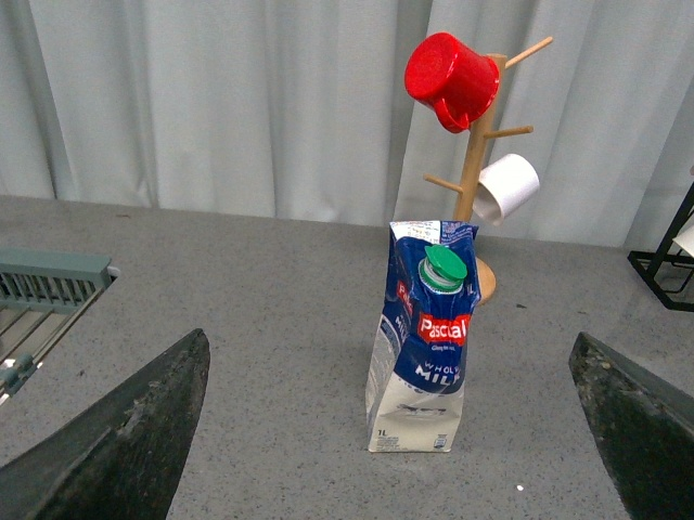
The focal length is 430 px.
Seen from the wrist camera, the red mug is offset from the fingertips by 3.6 inches to the right.
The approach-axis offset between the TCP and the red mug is 14.1 inches.
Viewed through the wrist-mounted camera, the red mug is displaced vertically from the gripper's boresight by 0.7 inches up.
